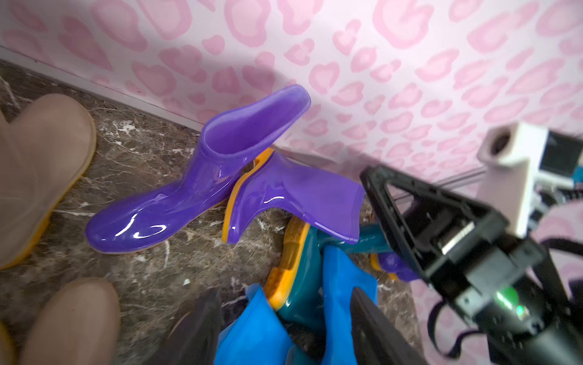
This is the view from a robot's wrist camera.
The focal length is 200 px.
Operator: Someone meant to say 'the right one' of the beige boot @ (47, 142) and the purple boot @ (318, 195), as the camera sees them, but said 'the left one' by mistake. Which did they intend, the purple boot @ (318, 195) or the beige boot @ (47, 142)?
Robot: the purple boot
Operator: Which border of the frame, right or left, lies nearest the beige boot @ (47, 142)?
Robot: left
Operator: Would shifting the gripper to the right, as the camera sees it, shrink its sideways misalignment with the purple boot @ (318, 195)?
Robot: yes
Operator: Would the purple boot @ (318, 195) lead if the beige boot @ (47, 142) and the purple boot @ (318, 195) got reeled in toward the camera together?
Robot: no
